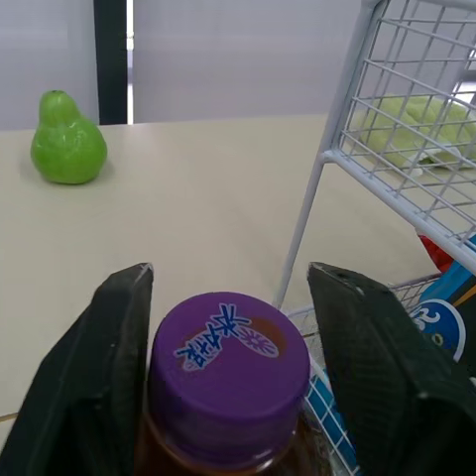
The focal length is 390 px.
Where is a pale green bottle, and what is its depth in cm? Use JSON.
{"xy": [68, 151], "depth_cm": 37.3}
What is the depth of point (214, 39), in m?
0.665
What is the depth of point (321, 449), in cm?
8.4
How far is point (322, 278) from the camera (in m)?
0.090
